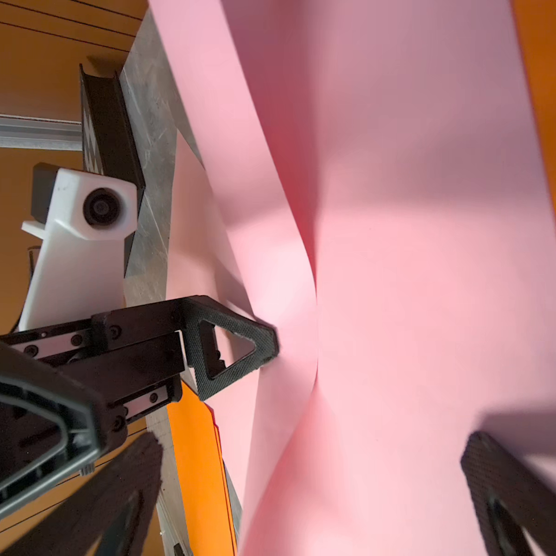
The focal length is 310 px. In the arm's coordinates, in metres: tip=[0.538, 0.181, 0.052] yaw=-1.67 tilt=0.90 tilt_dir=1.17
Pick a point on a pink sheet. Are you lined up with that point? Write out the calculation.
Pink sheet: at (389, 103)
Going straight down, the gripper lands at: (397, 395)
Error right in the image ~ -0.009 m
Error up in the image ~ 0.099 m
Image right, in the arm's axes = (cos(yaw), sin(yaw)) = (cos(-1.67), sin(-1.67)) = (-0.099, -0.995)
Image up, in the arm's axes = (-sin(yaw), cos(yaw)) = (0.995, -0.099)
Move = error right * image right + error up * image up = -0.009 * (-0.099, -0.995) + 0.099 * (0.995, -0.099) = (0.099, -0.001) m
Goal = tip + move = (0.538, 0.181) + (0.099, -0.001) = (0.637, 0.180) m
Distance to move = sqrt(0.099**2 + (-0.001)**2) = 0.099 m
Lined up (within 0.02 m)? 0.099 >= 0.02, so no
